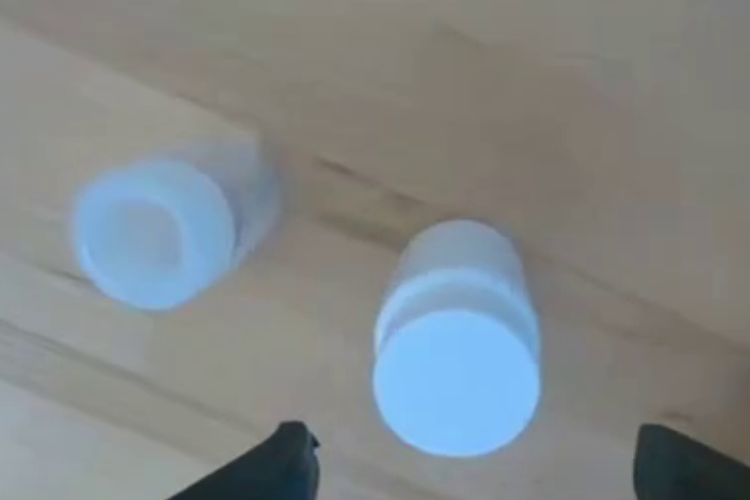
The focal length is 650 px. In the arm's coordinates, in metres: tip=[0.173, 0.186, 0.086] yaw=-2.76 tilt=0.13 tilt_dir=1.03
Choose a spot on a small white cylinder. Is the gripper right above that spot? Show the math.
Small white cylinder: pixel (456, 376)
Where the gripper would land: (491, 389)
Error right in the picture ≈ -0.006 m
Error up in the picture ≈ 0.003 m
Picture right, in the arm's axes = (cos(yaw), sin(yaw)) = (cos(-2.76), sin(-2.76)) = (-0.928, -0.372)
Picture up, in the arm's axes = (-sin(yaw), cos(yaw)) = (0.372, -0.928)
Move = error right · picture right + error up · picture up = -0.006 · (-0.928, -0.372) + 0.003 · (0.372, -0.928) = (0.007, -0.001) m
New position = tip + move = (0.173, 0.186) + (0.007, -0.001) = (0.180, 0.185) m
Length of the move = √(0.007² + (-0.001)²) = 0.007 m
Lined up (within 0.02 m)? 0.007 < 0.02, so yes
